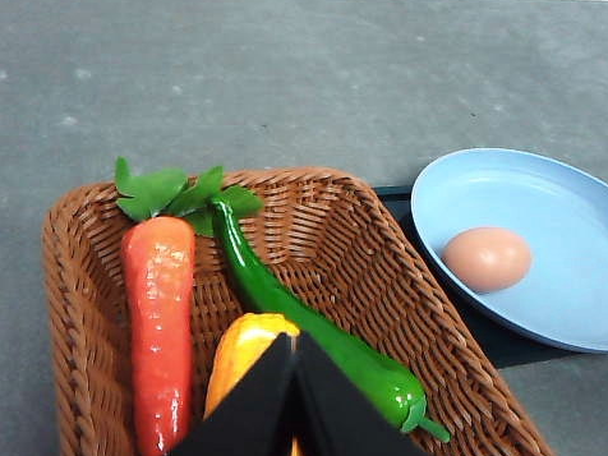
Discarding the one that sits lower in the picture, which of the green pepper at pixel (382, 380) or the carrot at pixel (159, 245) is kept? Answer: The carrot.
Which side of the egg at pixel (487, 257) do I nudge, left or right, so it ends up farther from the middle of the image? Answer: Left.
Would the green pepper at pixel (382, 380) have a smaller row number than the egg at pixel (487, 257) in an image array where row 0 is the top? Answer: No.
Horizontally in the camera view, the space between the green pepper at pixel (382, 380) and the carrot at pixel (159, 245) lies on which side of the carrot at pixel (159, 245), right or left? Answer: Right.
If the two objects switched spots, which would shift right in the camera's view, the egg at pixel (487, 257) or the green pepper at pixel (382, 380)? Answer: The green pepper.
